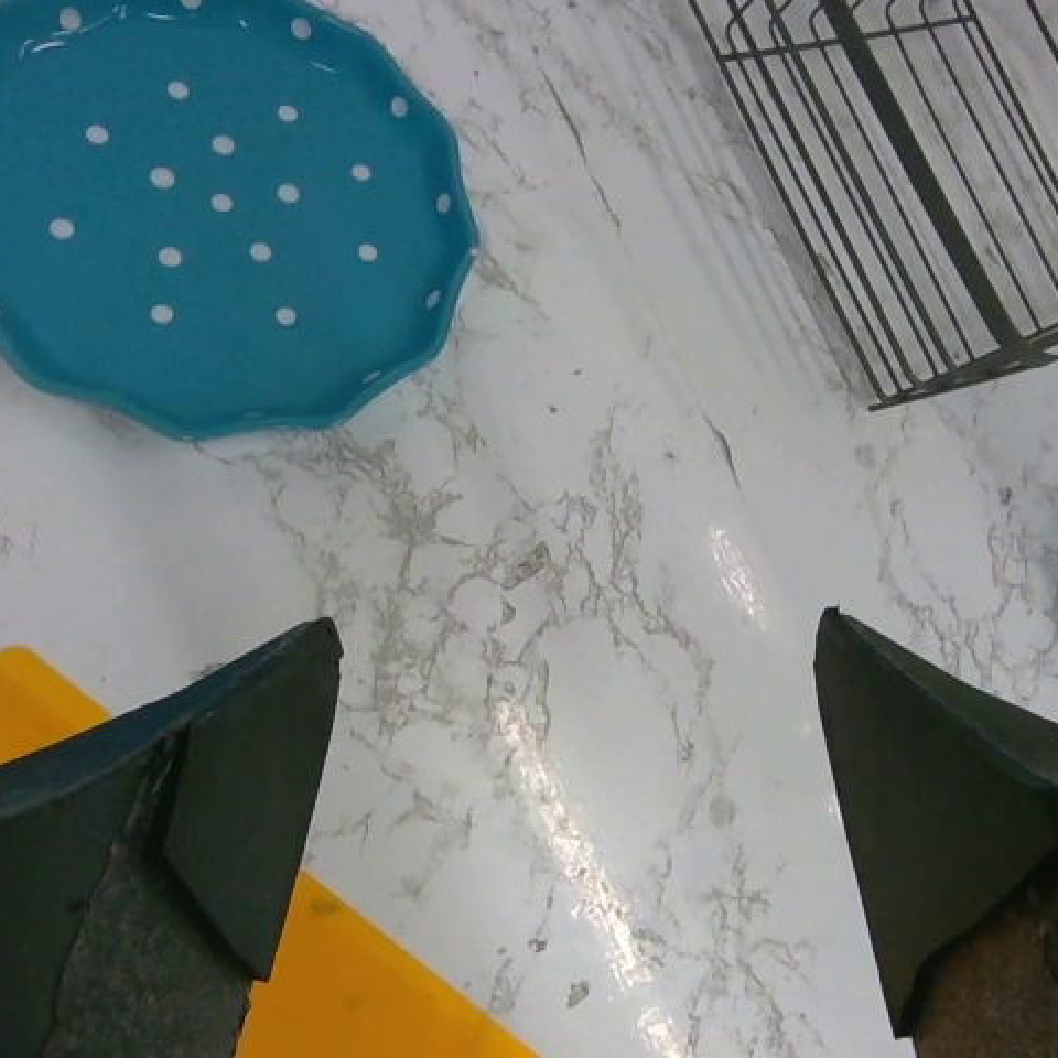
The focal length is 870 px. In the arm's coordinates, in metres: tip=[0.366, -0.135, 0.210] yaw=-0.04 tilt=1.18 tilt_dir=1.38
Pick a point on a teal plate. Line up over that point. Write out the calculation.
Teal plate: pixel (197, 210)
Spot straight below the gripper: (400, 716)
Error right in the picture: about -0.092 m
Error up in the picture: about 0.187 m
Picture right, in the arm's axes = (cos(yaw), sin(yaw)) = (cos(-0.04), sin(-0.04)) = (0.999, -0.040)
Picture up, in the arm's axes = (-sin(yaw), cos(yaw)) = (0.040, 0.999)
Move = error right * picture right + error up * picture up = -0.092 * (0.999, -0.040) + 0.187 * (0.040, 0.999) = (-0.084, 0.190) m
Goal = tip + move = (0.366, -0.135) + (-0.084, 0.190) = (0.282, 0.055) m
Distance to move = sqrt((-0.084)^2 + 0.190^2) = 0.208 m
Lined up to begin with (within 0.02 m)? 0.208 >= 0.02, so no
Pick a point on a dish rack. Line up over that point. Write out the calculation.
Dish rack: pixel (940, 208)
Spot straight below the gripper: (400, 716)
Error right in the picture: about 0.183 m
Error up in the picture: about 0.193 m
Picture right, in the arm's axes = (cos(yaw), sin(yaw)) = (cos(-0.04), sin(-0.04)) = (0.999, -0.040)
Picture up, in the arm's axes = (-sin(yaw), cos(yaw)) = (0.040, 0.999)
Move = error right * picture right + error up * picture up = 0.183 * (0.999, -0.040) + 0.193 * (0.040, 0.999) = (0.191, 0.185) m
Goal = tip + move = (0.366, -0.135) + (0.191, 0.185) = (0.557, 0.050) m
Distance to move = sqrt(0.191^2 + 0.185^2) = 0.266 m
Lined up to begin with (within 0.02 m)? 0.266 >= 0.02, so no
